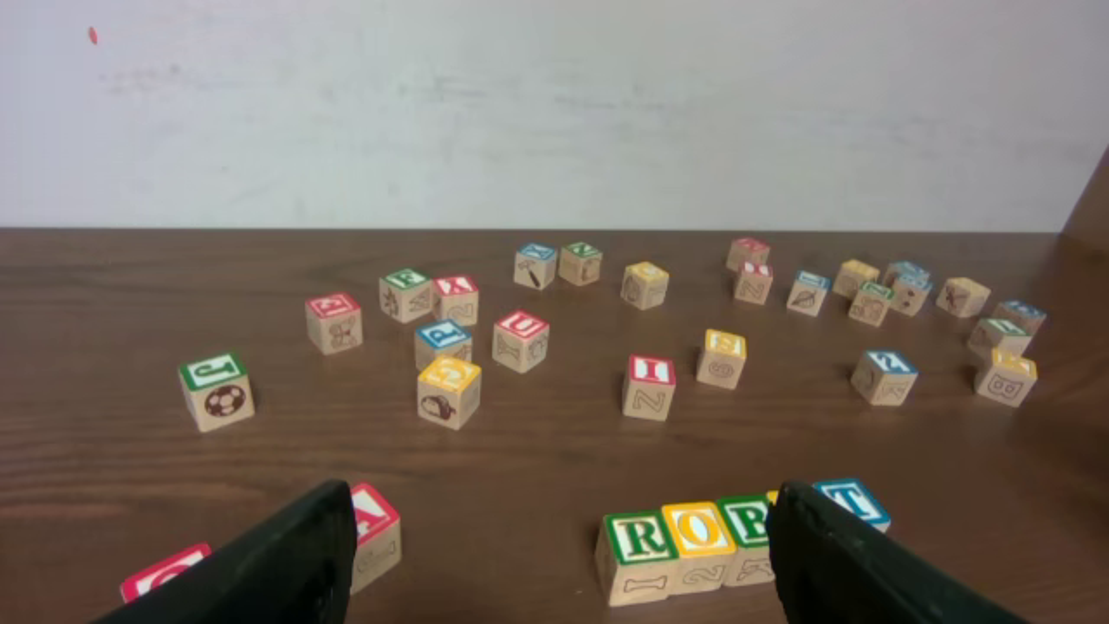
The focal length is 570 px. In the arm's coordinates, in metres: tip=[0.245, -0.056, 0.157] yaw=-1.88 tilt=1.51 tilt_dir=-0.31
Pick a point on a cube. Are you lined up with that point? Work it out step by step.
Cube: pixel (884, 378)
Spot straight below the gripper: below the image
Gap right in the image ~ 0.259 m
Gap up in the image ~ 0.270 m
Image right, in the arm's axes = (cos(yaw), sin(yaw)) = (cos(-1.88), sin(-1.88)) = (-0.304, -0.953)
Image up, in the arm's axes = (-sin(yaw), cos(yaw)) = (0.953, -0.304)
Move = gap right * image right + gap up * image up = 0.259 * (-0.304, -0.953) + 0.270 * (0.953, -0.304) = (0.179, -0.329) m
Target = tip + move = (0.245, -0.056) + (0.179, -0.329) = (0.424, -0.385) m
Distance to move = sqrt(0.179**2 + (-0.329)**2) = 0.375 m
Lined up (within 0.02 m)? 0.375 >= 0.02, so no
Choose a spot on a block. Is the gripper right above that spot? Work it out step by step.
Block: pixel (214, 378)
Spot straight below the gripper: below the image
Gap right in the image ~ -0.182 m
Gap up in the image ~ 0.191 m
Image right, in the arm's axes = (cos(yaw), sin(yaw)) = (cos(-1.88), sin(-1.88)) = (-0.304, -0.953)
Image up, in the arm's axes = (-sin(yaw), cos(yaw)) = (0.953, -0.304)
Move = gap right * image right + gap up * image up = -0.182 * (-0.304, -0.953) + 0.191 * (0.953, -0.304) = (0.237, 0.115) m
Target = tip + move = (0.245, -0.056) + (0.237, 0.115) = (0.482, 0.059) m
Distance to move = sqrt(0.237**2 + 0.115**2) = 0.263 m
Lined up (within 0.02 m)? 0.263 >= 0.02, so no
